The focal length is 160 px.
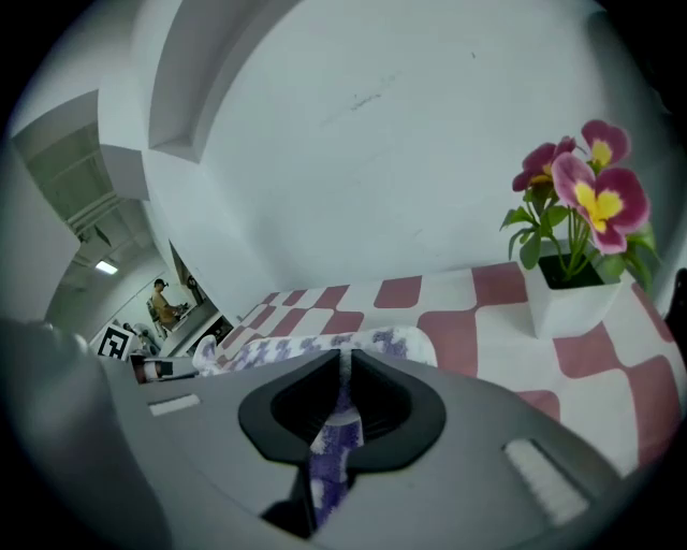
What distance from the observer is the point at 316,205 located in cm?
31.9

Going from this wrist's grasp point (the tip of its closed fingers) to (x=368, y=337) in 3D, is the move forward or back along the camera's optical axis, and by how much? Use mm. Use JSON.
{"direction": "forward", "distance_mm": 59}

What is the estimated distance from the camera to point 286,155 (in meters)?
0.279

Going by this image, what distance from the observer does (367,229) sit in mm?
299

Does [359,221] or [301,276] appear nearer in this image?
[359,221]

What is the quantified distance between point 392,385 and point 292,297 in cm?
38.3

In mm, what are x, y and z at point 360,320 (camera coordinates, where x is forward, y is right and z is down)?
(230, 21, 75)

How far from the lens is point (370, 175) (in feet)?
0.792

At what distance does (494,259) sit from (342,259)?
0.958ft

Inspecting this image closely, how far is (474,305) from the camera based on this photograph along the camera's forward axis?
0.509 feet

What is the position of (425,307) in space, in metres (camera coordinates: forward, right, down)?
(0.192, 0.102, 0.049)

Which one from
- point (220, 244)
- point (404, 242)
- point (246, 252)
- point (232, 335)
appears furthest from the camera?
point (246, 252)

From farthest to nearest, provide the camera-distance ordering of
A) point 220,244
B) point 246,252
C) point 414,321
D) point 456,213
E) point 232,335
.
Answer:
point 246,252 > point 220,244 > point 232,335 > point 456,213 > point 414,321

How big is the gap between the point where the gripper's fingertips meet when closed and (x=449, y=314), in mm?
140

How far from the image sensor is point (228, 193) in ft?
1.399

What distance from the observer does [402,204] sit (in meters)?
0.246

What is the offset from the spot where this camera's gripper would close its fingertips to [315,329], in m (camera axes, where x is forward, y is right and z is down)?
(0.154, -0.044, 0.047)

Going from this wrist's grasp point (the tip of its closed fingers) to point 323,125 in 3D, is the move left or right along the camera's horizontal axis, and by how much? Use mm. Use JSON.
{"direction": "left", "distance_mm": 30}

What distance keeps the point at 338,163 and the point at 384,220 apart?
12.8cm

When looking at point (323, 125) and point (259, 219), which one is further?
point (259, 219)

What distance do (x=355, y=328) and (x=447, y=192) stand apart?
0.786ft

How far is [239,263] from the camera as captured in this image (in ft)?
1.750

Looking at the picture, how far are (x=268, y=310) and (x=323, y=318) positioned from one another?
217 mm

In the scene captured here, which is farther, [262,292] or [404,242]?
[262,292]

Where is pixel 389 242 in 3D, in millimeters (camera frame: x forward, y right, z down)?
(293, 81, -51)

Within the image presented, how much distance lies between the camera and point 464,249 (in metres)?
0.232

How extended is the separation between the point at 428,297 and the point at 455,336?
7.1 centimetres
